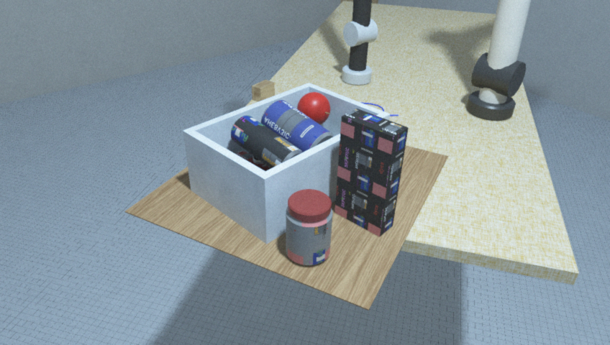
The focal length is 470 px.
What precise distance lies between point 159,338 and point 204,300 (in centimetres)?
21.8

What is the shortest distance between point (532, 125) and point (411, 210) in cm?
48.2

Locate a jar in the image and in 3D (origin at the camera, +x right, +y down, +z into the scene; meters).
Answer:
(308, 226), at (0.005, 0.074, 0.634)

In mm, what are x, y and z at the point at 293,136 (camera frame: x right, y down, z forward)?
(-20, -60, 773)

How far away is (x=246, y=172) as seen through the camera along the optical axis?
0.678 m

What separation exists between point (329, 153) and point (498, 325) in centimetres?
136.1

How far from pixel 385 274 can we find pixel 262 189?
0.214 metres

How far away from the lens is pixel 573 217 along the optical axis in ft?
7.603

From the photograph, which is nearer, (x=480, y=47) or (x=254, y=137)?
(x=254, y=137)

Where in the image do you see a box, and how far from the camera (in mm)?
[369,169], 693 mm

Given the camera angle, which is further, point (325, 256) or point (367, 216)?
point (367, 216)

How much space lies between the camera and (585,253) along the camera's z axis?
209.8cm

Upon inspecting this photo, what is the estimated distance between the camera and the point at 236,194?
0.723 metres

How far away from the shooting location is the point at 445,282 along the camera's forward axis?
1928mm

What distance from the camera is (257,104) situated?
0.857 meters

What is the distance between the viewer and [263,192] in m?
0.667

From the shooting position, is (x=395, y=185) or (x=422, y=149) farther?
(x=422, y=149)

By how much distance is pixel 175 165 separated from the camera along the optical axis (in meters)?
2.640

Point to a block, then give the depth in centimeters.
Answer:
(262, 90), 114.3 centimeters

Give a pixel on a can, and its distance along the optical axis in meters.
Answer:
(262,141), 0.758 meters

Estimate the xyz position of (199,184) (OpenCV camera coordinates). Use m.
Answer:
(-0.180, 0.020, 0.798)
